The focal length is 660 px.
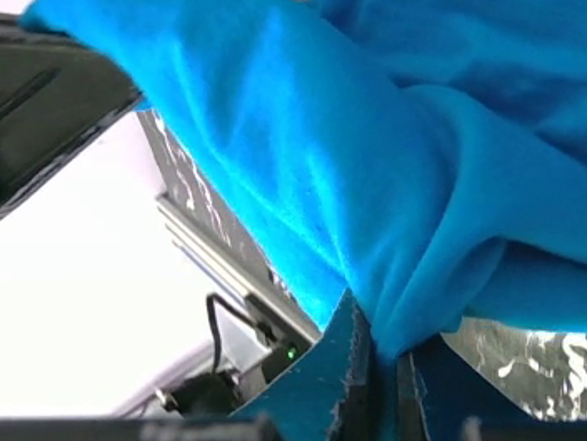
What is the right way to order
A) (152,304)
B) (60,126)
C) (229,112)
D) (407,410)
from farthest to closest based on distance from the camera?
(152,304), (60,126), (229,112), (407,410)

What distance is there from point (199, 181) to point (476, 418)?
59.1 cm

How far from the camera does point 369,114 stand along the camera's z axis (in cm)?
13.7

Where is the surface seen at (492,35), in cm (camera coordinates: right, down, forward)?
(5.3, -5.0, 16.9)

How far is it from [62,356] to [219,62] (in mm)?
827

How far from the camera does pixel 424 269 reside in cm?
11.4

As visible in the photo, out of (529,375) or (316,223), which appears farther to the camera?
(529,375)

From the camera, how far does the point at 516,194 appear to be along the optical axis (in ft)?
0.422

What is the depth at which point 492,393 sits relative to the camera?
0.276ft

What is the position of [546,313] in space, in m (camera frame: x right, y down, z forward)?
(0.055, 0.020, 0.136)

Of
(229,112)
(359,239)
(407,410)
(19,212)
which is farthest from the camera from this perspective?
(19,212)

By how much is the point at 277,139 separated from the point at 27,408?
34.44 inches

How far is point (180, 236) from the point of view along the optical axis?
2.771ft

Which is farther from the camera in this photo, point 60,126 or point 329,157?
point 60,126

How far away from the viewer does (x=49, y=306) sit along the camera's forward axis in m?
0.859

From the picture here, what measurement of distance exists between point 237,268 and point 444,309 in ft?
2.009

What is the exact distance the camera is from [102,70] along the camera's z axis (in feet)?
0.720

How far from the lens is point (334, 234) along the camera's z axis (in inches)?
5.15

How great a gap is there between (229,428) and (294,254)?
119 millimetres

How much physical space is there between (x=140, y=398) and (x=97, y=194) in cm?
34.6

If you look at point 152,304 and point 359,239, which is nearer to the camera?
point 359,239

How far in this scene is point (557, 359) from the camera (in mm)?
313

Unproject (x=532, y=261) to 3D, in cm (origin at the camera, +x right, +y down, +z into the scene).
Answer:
(5.2, 0.9, 13.7)
